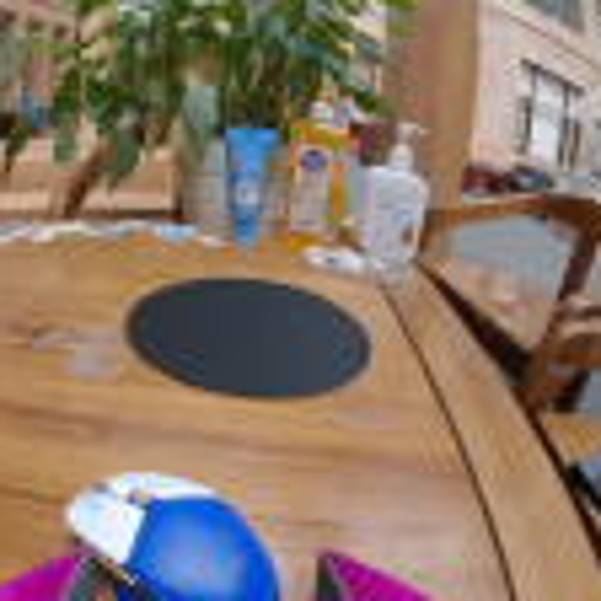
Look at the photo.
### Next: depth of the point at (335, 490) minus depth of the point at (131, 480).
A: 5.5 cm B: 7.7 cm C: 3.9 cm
A: 5.5 cm

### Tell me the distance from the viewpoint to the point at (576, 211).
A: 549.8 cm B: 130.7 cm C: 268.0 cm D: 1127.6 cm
B: 130.7 cm

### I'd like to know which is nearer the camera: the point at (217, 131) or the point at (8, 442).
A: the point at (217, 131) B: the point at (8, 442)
B: the point at (8, 442)

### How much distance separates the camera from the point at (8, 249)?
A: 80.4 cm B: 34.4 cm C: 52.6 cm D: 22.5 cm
C: 52.6 cm

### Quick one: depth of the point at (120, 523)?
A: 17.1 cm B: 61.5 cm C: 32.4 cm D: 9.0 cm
A: 17.1 cm

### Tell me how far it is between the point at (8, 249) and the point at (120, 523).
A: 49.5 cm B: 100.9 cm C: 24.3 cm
A: 49.5 cm

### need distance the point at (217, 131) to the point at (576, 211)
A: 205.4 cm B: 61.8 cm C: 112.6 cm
C: 112.6 cm

